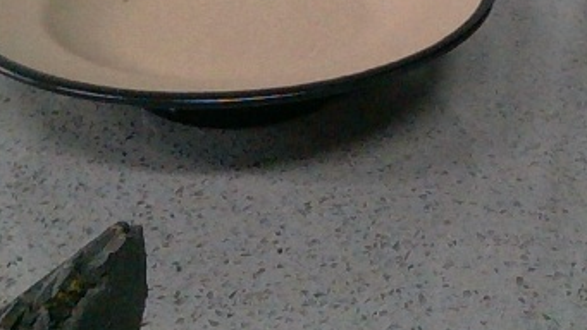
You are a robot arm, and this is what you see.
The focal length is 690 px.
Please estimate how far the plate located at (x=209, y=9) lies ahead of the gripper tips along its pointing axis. 24.0 centimeters.
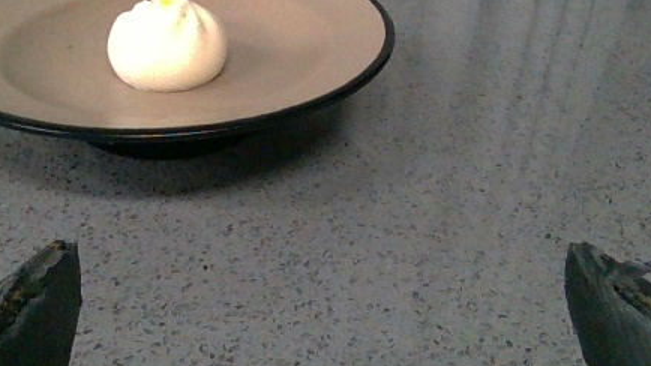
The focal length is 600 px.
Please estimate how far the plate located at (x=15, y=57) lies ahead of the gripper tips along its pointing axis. 20.3 centimeters.
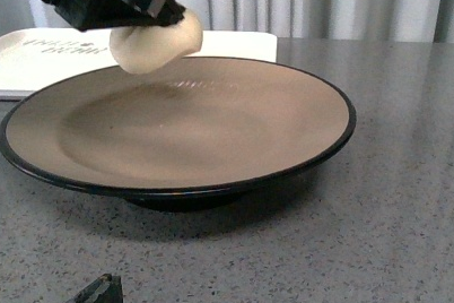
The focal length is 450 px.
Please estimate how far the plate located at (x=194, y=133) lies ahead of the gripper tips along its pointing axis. 23.5 centimeters.
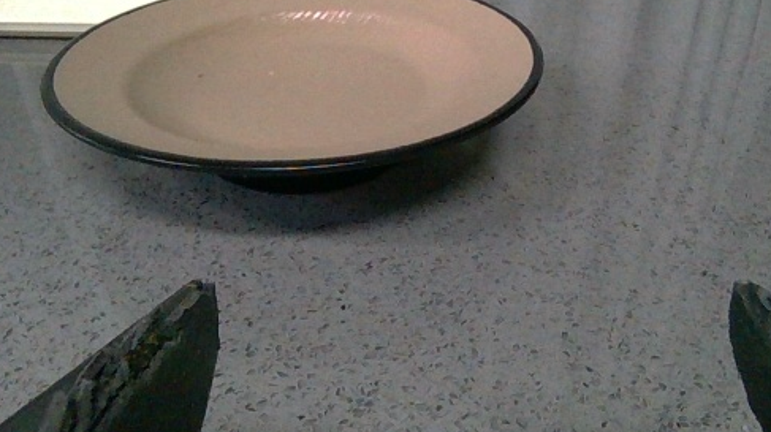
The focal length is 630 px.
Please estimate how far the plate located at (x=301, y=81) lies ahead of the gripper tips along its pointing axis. 24.1 centimeters.
